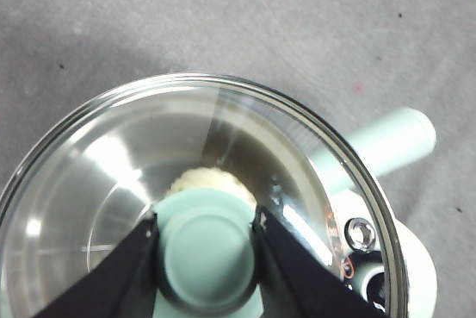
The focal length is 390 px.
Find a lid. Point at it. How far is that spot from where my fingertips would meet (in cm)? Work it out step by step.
Where the fingertips would meet: at (210, 223), depth ≈ 12.3 cm
Lid: at (216, 146), depth ≈ 18.2 cm
Ahead = object depth - fingertip depth = 18.2 - 12.3 = 5.9 cm
Right of the fingertips ≈ 0.3 cm
Down from the fingertips ≈ -2.2 cm
Straight-line distance = √(ahead² + right² + down²) = √(5.9² + 0.3² + (-2.2)²) = 6.3 cm
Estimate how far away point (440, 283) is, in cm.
31.9
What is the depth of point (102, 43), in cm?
36.5
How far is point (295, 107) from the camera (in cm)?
17.0
